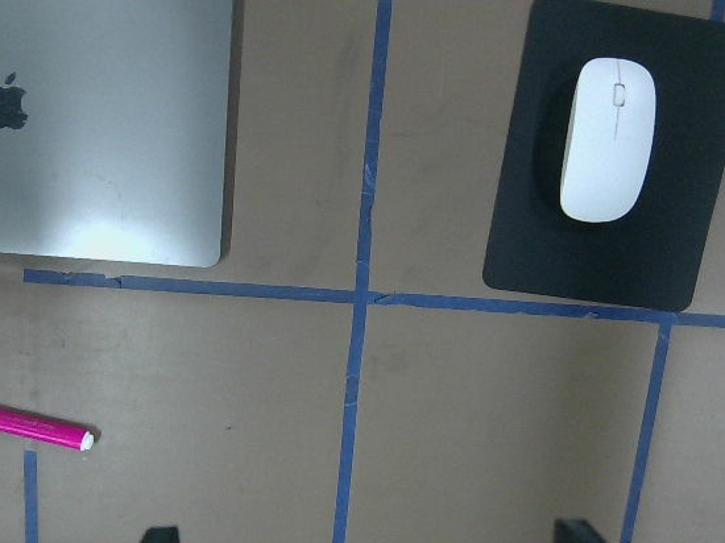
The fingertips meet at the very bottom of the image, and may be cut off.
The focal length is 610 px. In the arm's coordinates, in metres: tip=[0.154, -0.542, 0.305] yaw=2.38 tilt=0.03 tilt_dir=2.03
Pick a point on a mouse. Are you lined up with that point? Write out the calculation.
Mouse: pixel (612, 112)
Where the gripper would land: (323, 343)
Gap right in the image ≈ 0.200 m
Gap up in the image ≈ 0.160 m
Image right, in the arm's axes = (cos(yaw), sin(yaw)) = (cos(2.38), sin(2.38)) = (-0.724, 0.690)
Image up, in the arm's axes = (-sin(yaw), cos(yaw)) = (-0.690, -0.724)
Move = gap right × image right + gap up × image up = 0.200 × (-0.724, 0.690) + 0.160 × (-0.690, -0.724) = (-0.255, 0.022) m
Goal = tip + move = (0.154, -0.542) + (-0.255, 0.022) = (-0.101, -0.520) m
Distance to move = √((-0.255)² + 0.022²) = 0.256 m
Lined up (within 0.02 m)? 0.256 ≥ 0.02, so no
